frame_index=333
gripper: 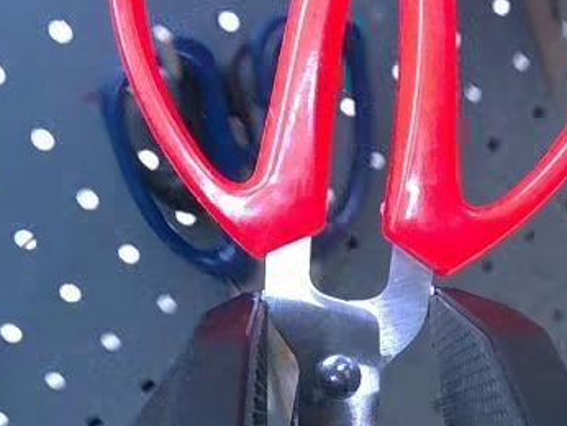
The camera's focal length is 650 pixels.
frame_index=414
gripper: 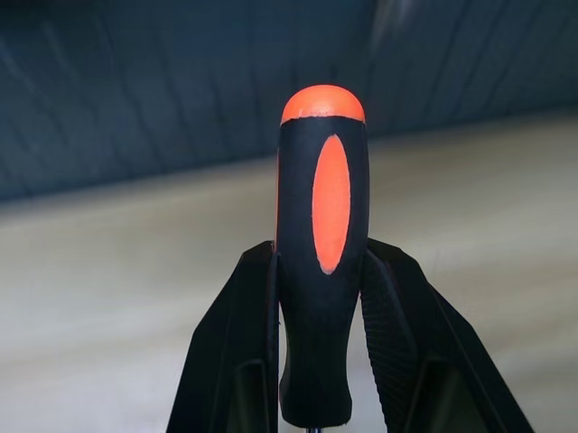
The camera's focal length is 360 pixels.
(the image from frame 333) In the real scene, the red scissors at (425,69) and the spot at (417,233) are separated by 2.4 centimeters, point to point.
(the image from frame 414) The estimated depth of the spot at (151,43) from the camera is 18.6 centimeters.
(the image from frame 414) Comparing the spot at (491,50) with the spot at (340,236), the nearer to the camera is the spot at (340,236).
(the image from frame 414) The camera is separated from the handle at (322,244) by 8.5 centimeters.
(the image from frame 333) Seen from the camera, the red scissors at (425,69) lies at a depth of 9.5 centimeters.
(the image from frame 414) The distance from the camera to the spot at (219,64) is 20.2 centimeters.
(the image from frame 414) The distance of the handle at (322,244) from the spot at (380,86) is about 17.9 centimeters.
